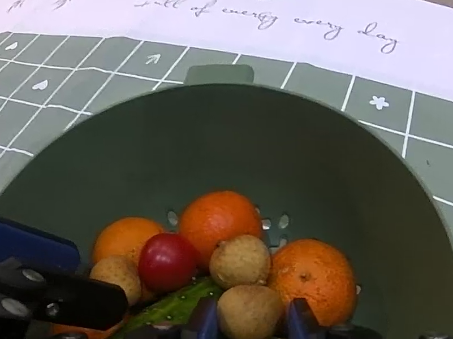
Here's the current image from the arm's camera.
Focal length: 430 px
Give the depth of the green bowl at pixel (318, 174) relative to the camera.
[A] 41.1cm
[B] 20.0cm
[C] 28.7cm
[B] 20.0cm
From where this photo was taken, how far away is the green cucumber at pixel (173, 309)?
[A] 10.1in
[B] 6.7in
[B] 6.7in
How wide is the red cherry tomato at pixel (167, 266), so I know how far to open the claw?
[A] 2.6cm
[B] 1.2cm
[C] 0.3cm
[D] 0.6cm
[A] 2.6cm
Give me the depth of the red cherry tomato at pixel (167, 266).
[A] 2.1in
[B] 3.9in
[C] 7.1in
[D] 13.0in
[C] 7.1in
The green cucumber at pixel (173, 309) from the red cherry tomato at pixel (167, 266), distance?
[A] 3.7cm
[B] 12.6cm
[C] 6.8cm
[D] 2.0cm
[D] 2.0cm
